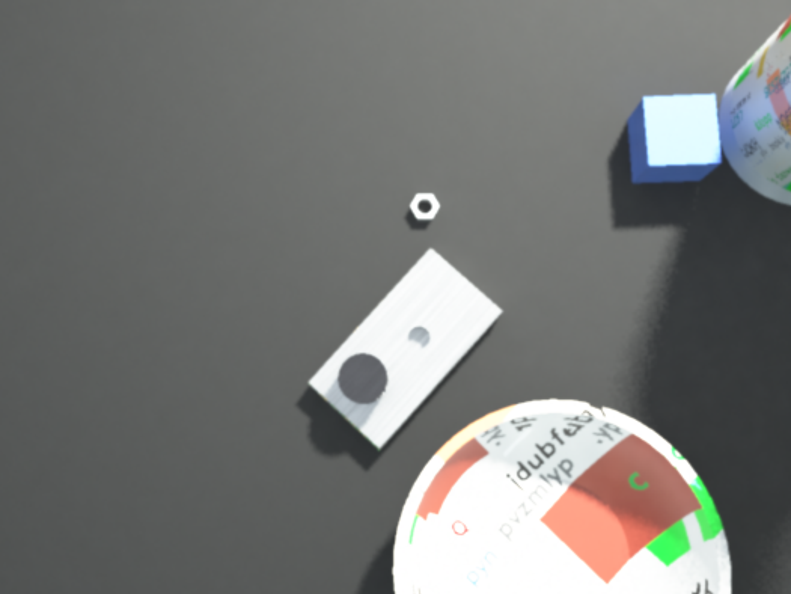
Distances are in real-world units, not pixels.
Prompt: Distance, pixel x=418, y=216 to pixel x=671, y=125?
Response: Roughly 3.9 inches.

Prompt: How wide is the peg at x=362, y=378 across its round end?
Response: Roughly 0.7 inches.

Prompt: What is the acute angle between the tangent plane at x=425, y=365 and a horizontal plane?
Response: Roughly 0 degrees.

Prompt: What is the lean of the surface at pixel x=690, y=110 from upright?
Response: Roughly 90 degrees.

